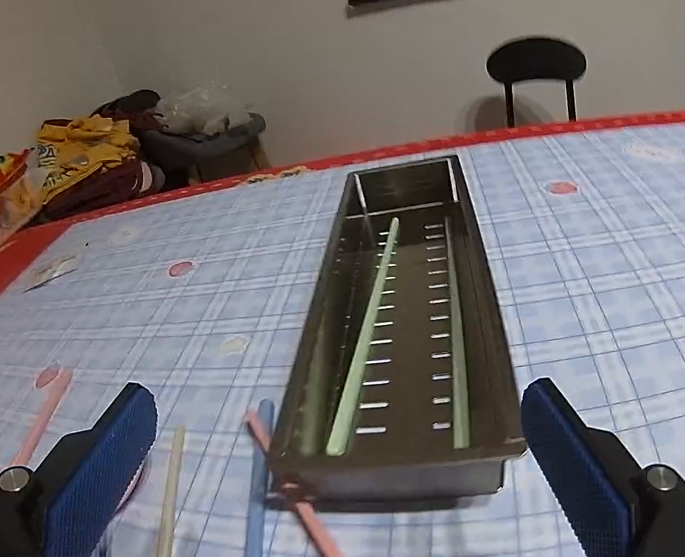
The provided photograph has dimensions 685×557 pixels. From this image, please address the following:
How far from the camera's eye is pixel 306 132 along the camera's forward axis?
49.88 inches

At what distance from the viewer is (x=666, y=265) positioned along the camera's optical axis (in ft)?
0.805

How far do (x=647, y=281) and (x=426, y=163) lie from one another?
20.6 cm

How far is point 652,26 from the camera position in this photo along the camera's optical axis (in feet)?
3.051

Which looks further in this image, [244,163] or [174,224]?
[244,163]

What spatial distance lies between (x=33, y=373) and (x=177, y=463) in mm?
201

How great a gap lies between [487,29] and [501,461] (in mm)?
1198

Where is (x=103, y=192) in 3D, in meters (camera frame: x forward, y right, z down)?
(0.800, -0.475, -0.166)

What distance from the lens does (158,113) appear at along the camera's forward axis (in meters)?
1.063

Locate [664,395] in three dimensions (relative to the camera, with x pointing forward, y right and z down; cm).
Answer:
(17.5, 15.7, 5.9)

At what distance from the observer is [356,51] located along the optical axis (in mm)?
1123

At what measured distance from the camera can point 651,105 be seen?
106.8 centimetres

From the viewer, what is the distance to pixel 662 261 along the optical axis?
25.0 cm

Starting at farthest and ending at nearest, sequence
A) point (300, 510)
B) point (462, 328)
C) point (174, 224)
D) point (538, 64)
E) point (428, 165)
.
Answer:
1. point (538, 64)
2. point (174, 224)
3. point (428, 165)
4. point (462, 328)
5. point (300, 510)

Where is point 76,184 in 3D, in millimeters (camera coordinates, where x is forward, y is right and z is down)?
(777, -528, -181)

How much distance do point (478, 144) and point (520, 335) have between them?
313 millimetres

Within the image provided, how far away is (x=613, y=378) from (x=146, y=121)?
1111mm

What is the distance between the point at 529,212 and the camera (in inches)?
13.51

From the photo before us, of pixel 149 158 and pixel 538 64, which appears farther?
pixel 149 158

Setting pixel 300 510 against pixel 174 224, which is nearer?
pixel 300 510

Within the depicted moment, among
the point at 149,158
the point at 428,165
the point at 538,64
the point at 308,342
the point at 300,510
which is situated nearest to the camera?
the point at 300,510

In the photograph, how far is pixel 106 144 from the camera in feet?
2.960
